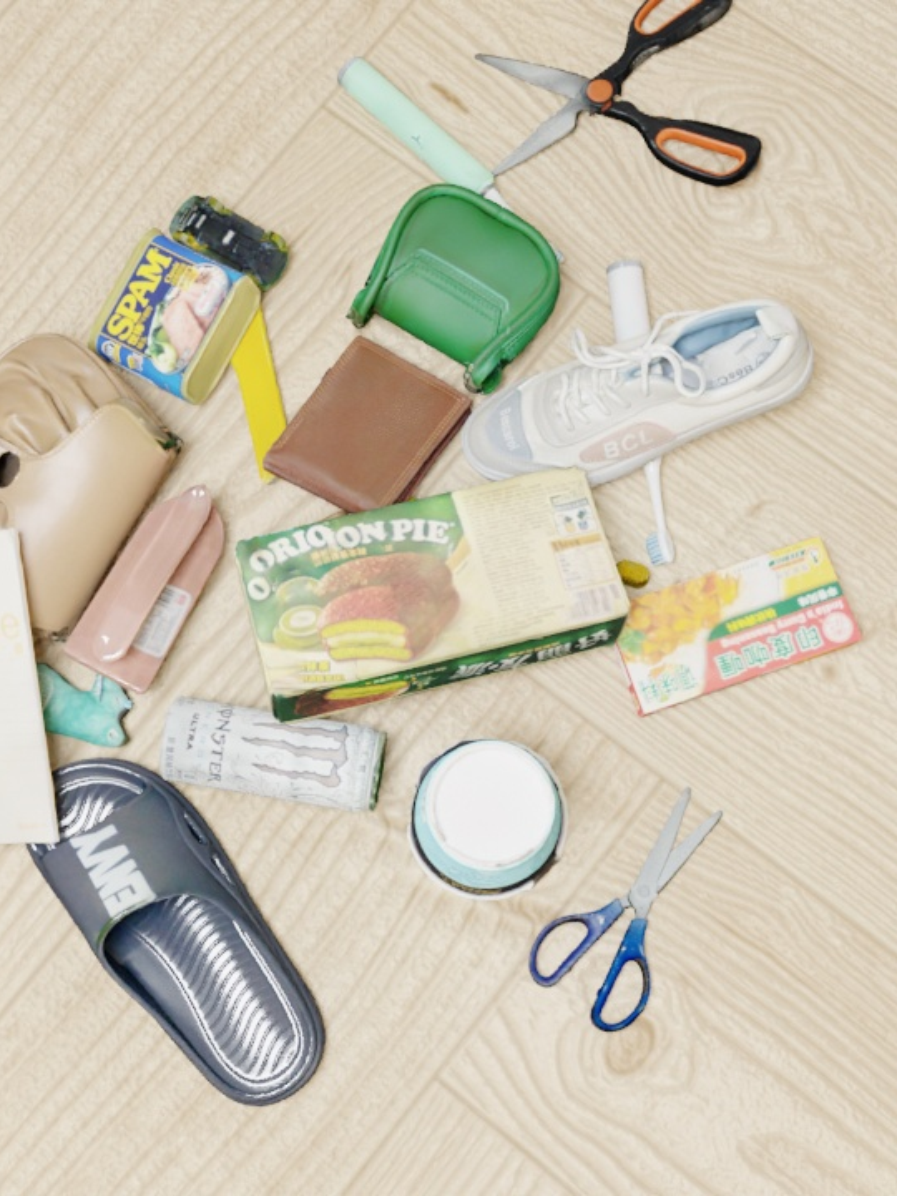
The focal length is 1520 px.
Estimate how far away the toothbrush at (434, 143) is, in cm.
112.0
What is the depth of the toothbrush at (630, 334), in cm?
107.1
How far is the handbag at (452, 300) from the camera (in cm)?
107.6
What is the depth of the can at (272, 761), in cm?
102.1
